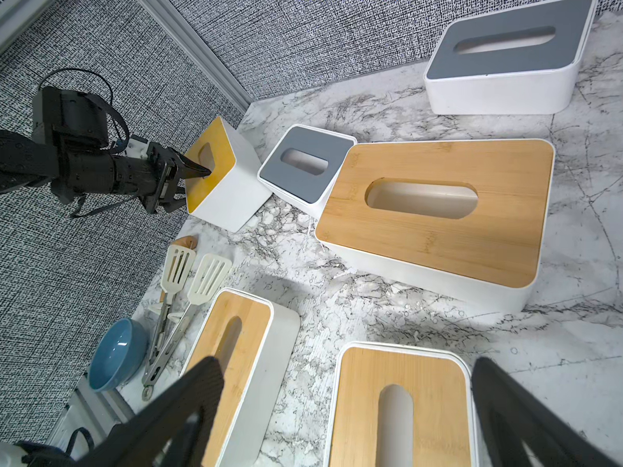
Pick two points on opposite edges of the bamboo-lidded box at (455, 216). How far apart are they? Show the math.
Real span ≈ 20.3 cm
Edge pixels: (329, 198), (543, 229)
Span in pixels = √((543 - 329)² + (229 - 198)²) = 216 px
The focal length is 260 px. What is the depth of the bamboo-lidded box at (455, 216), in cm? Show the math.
Distance from the camera = focal length · real span / span in pixels = 260 · 20.3 / 216 = 24.4 cm
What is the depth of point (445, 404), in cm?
21.0
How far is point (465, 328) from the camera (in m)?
0.279
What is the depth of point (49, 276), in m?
0.524
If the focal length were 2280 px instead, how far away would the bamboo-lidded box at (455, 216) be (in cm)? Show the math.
Distance from the camera = focal length · real span / span in pixels = 2280 · 20.3 / 216 = 214.3 cm
